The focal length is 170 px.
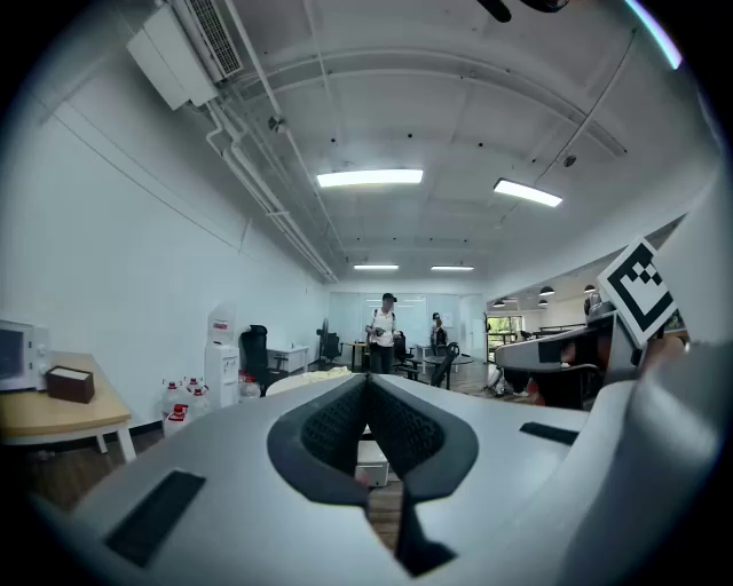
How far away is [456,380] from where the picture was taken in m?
3.58

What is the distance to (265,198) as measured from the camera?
2162mm

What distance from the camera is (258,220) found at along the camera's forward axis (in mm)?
2652

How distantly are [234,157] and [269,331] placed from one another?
2.83 metres

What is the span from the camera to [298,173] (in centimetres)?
274.8

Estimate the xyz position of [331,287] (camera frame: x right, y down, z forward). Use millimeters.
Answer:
(-1260, 3, 5986)

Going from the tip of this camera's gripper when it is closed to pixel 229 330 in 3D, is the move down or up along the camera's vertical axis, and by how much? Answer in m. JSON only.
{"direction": "down", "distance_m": 0.471}

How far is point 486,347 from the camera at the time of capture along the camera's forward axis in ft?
15.70

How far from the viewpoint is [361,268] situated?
5.76 m

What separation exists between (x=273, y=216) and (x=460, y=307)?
5.71 m

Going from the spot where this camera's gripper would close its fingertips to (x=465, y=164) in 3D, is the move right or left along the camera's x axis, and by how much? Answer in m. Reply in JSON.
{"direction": "right", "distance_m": 1.726}

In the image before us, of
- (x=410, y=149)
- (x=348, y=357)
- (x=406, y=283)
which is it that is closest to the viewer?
(x=410, y=149)

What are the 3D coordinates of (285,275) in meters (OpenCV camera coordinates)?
(-1.816, -0.278, 3.643)

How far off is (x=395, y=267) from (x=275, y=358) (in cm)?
426.3

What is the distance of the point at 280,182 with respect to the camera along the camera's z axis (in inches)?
109.26

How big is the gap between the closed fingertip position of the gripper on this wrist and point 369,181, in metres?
2.45

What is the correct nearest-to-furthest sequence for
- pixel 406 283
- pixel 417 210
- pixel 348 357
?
pixel 417 210
pixel 348 357
pixel 406 283

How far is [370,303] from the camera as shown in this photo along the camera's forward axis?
566.1 cm

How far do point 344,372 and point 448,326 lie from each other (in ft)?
15.03

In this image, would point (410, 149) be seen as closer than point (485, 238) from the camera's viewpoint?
Yes

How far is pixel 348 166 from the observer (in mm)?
2693

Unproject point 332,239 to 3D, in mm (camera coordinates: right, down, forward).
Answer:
(-1024, -1412, 4944)

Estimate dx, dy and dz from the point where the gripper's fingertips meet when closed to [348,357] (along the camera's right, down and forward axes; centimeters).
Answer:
(-58.0, 207.1, 492.1)

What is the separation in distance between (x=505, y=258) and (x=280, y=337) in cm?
671.1

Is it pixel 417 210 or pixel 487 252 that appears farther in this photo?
pixel 487 252

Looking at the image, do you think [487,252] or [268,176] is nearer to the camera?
[268,176]

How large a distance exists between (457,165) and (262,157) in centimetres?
330.2
